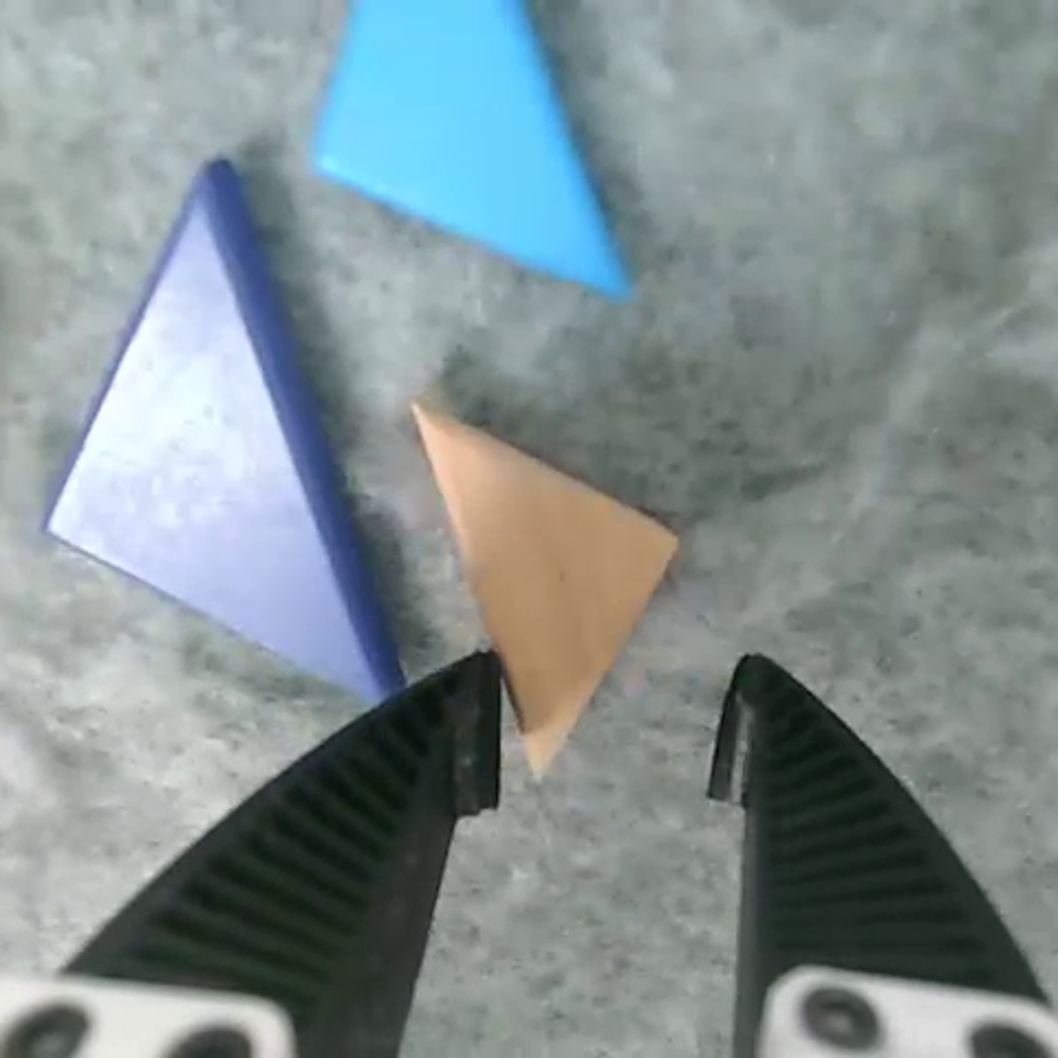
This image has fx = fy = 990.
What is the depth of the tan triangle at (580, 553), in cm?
12.2
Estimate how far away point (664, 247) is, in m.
0.109
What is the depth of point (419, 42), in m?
0.094
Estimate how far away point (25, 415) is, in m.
0.120
